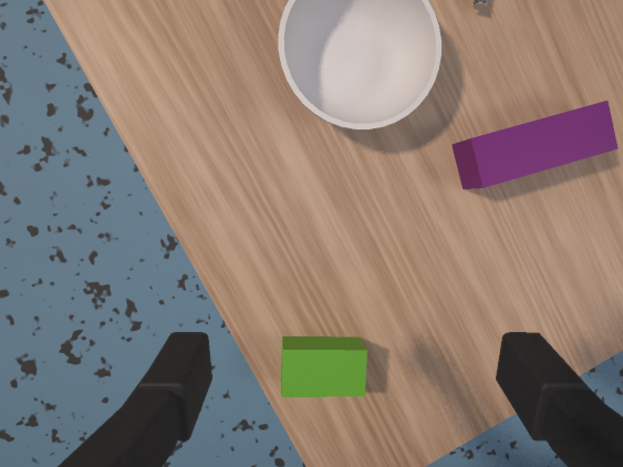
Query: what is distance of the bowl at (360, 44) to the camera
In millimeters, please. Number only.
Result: 235
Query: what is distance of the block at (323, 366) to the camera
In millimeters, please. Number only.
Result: 231
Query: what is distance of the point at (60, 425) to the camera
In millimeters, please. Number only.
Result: 243
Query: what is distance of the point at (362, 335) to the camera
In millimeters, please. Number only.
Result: 254
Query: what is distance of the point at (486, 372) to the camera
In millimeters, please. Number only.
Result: 264
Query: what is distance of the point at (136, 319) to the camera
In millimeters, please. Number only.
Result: 242
